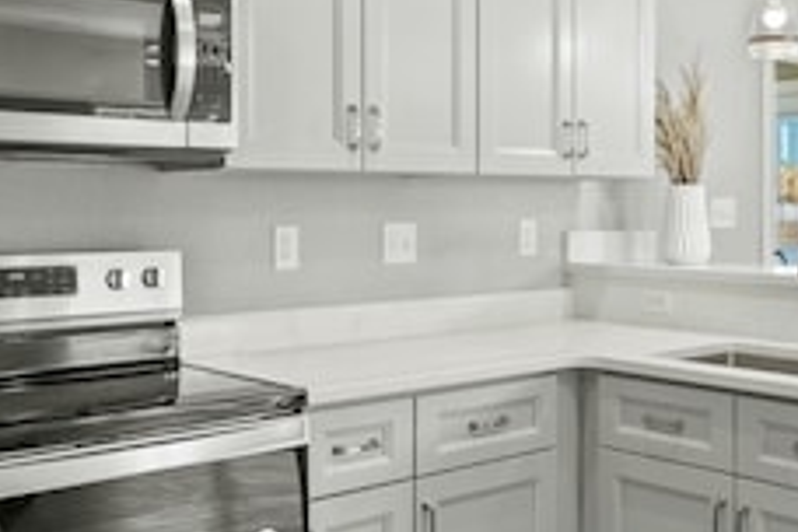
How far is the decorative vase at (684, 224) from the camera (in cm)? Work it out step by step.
Opposite edges: (687, 183), (687, 266)
Actual span: about 27.7 cm
Span in the image = 266 - 183 = 83 px
Focal length: about 1170 px
Depth = focal length * actual span / span in the image = 1170 * 27.7 / 83 = 390.5 cm
